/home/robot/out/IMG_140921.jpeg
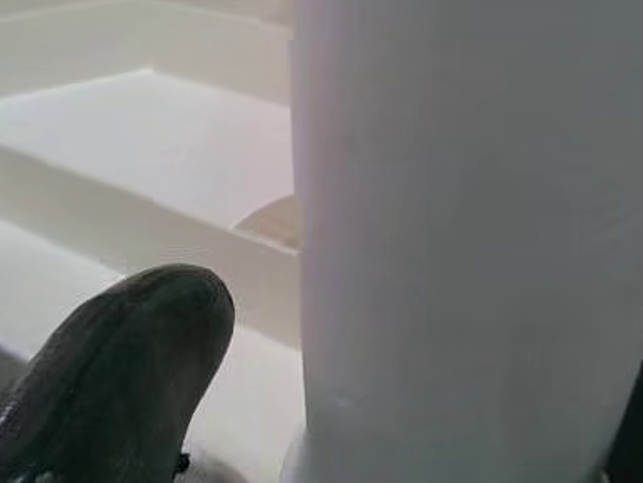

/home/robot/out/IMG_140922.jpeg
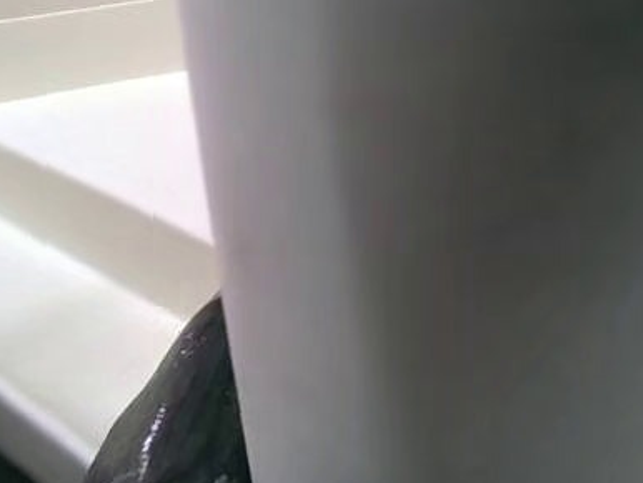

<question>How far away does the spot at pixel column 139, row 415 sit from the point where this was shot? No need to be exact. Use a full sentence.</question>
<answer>The image puts the spot at pixel column 139, row 415 at a depth of 6 centimeters.</answer>
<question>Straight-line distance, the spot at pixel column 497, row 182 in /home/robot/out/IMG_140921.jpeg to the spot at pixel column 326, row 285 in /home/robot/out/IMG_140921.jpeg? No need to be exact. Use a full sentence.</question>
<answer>The spot at pixel column 326, row 285 in /home/robot/out/IMG_140921.jpeg lies at a distance from the spot at pixel column 497, row 182 in /home/robot/out/IMG_140921.jpeg of about 2 centimeters.</answer>
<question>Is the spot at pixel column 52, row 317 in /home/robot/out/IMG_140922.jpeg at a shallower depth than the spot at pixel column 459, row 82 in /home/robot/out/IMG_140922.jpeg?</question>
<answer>No</answer>
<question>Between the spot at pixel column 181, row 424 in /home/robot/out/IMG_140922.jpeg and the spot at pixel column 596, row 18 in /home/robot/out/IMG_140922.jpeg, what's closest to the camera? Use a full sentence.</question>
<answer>In the comparison between the spot at pixel column 181, row 424 in /home/robot/out/IMG_140922.jpeg and the spot at pixel column 596, row 18 in /home/robot/out/IMG_140922.jpeg, the closer to the camera is the spot at pixel column 596, row 18 in /home/robot/out/IMG_140922.jpeg.</answer>
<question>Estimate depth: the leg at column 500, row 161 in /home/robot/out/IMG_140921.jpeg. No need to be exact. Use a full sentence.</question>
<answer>The camera is separated from the leg at column 500, row 161 in /home/robot/out/IMG_140921.jpeg by 5 centimeters.</answer>
